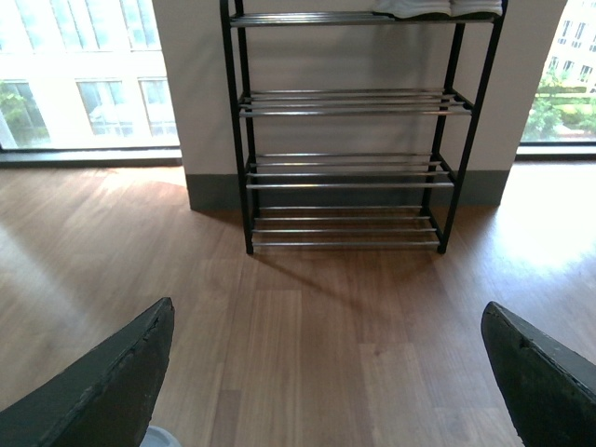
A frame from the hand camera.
Question: which one closer to camera, pixel (103, 30) or pixel (53, 142)?
Answer: Pixel (103, 30)

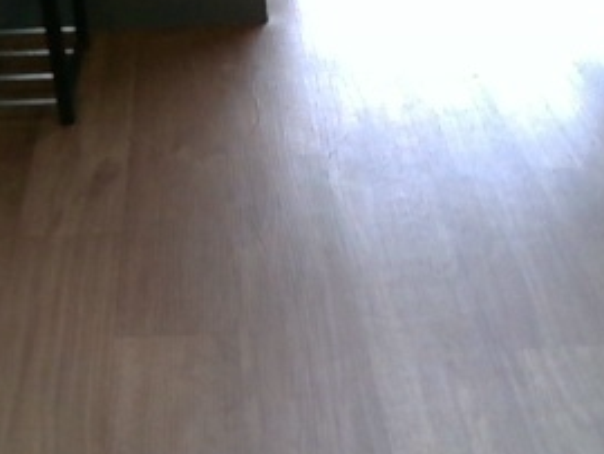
Question: which one closer to camera, pixel (352, 21) or pixel (347, 235)?
Answer: Pixel (347, 235)

